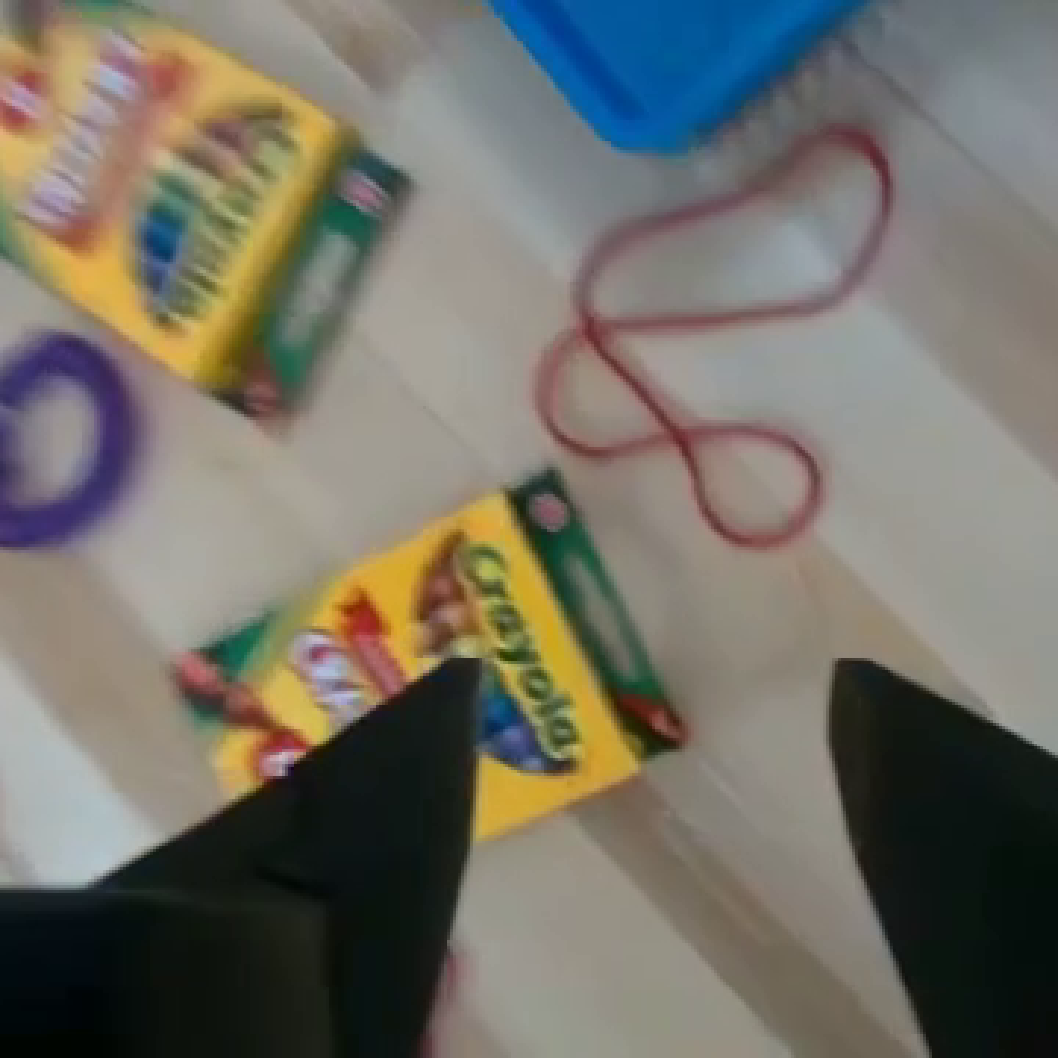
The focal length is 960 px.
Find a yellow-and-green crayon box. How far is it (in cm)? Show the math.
Location: (163, 180)
Endpoints: (86, 307), (229, 57)
Apparent span = sqrt((229 - 86)**2 + (307 - 57)**2) = 288 px
Real span ~ 6.9 cm
Distance = focal length * real span / apparent span = 960 * 6.9 / 288 = 23.0 cm
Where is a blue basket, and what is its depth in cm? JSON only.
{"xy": [659, 63], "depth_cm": 16.3}
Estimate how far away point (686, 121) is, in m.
0.159
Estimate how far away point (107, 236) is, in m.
0.232
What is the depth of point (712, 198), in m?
0.215
